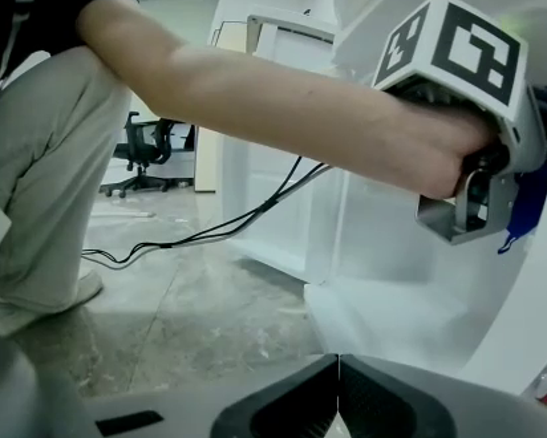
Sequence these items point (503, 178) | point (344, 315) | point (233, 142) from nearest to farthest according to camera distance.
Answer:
point (503, 178) < point (344, 315) < point (233, 142)

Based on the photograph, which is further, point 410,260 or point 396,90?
point 410,260

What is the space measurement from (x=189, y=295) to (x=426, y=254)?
1.452ft

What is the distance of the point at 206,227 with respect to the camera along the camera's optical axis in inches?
31.95

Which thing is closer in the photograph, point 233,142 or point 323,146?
point 323,146

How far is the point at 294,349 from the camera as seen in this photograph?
0.795 feet

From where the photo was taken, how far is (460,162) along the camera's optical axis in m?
0.09

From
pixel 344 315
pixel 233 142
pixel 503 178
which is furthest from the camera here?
pixel 233 142

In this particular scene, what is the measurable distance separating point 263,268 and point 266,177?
210mm

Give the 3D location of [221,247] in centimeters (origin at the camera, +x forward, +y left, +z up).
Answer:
(60.7, 15.7, -8.1)

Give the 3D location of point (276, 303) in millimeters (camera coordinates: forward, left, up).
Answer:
(351, -1, -153)

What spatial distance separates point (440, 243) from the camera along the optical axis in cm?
24.2

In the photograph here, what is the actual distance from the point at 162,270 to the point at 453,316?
0.60 m

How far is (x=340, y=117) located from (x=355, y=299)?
0.824ft

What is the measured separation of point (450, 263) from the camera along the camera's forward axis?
0.717 ft

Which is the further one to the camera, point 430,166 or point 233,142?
point 233,142

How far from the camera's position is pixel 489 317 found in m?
0.13

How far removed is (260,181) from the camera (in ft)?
1.43

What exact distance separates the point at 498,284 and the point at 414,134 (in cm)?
22.9

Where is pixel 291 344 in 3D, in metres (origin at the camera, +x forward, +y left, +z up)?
(0.253, -0.018, -0.178)

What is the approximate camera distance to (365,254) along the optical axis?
277mm

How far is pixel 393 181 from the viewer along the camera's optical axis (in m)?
0.11

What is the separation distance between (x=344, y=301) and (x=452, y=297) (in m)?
0.17
